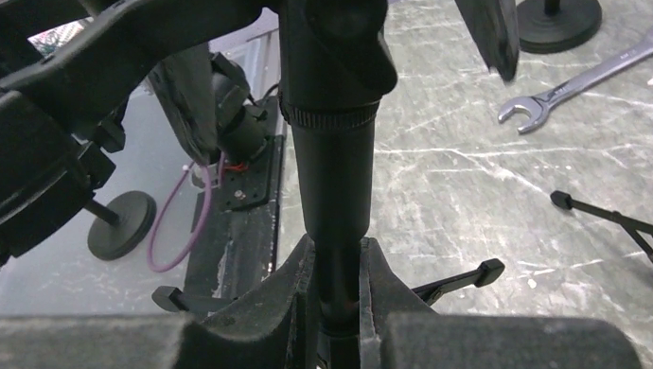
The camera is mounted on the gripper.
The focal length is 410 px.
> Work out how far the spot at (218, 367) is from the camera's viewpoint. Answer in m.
~0.047 m.
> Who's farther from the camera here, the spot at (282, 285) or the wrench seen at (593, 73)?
The wrench seen at (593, 73).
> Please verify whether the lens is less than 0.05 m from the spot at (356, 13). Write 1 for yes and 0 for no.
0
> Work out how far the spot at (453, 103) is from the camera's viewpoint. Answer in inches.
~19.6 in.
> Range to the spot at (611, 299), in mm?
~309 mm.
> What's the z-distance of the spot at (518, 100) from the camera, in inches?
~17.8 in.
